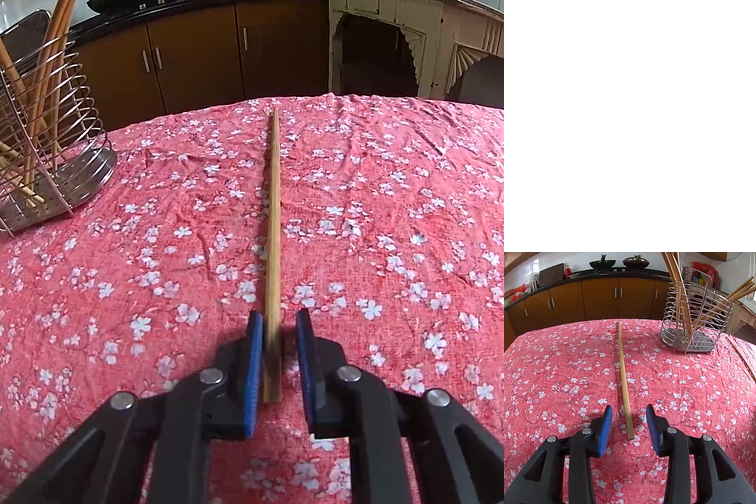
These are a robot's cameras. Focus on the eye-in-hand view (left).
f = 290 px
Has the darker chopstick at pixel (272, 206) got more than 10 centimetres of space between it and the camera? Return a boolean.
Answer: true
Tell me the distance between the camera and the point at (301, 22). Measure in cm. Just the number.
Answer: 92.7
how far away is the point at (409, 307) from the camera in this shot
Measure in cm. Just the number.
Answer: 12.2
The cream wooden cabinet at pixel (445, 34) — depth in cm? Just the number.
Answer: 36.3
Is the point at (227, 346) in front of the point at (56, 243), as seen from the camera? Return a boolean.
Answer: true
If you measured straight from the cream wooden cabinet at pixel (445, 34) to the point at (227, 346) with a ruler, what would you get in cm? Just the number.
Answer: 66.9
